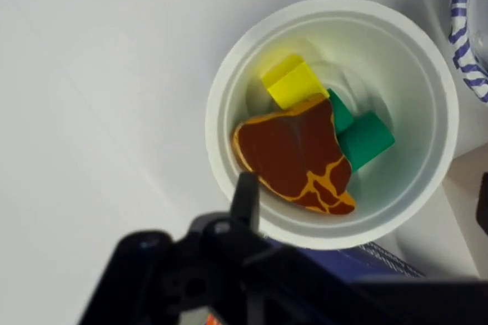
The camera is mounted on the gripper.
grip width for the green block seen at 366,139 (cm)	3
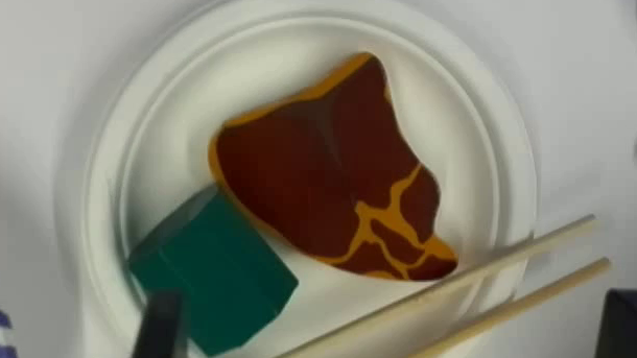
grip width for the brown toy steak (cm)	6
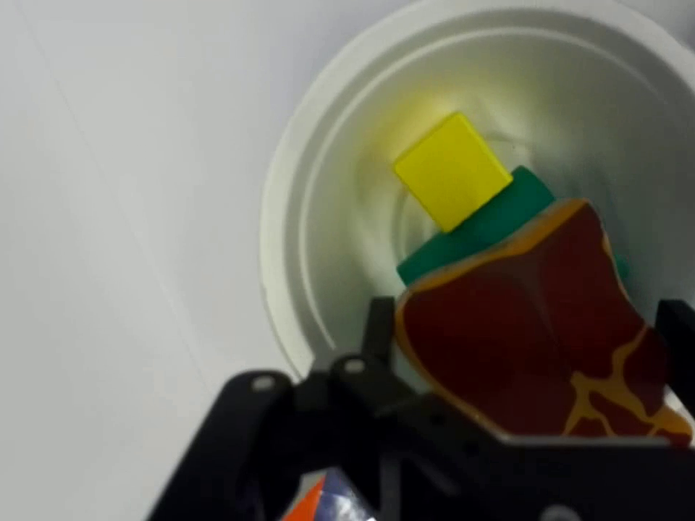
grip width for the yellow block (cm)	3
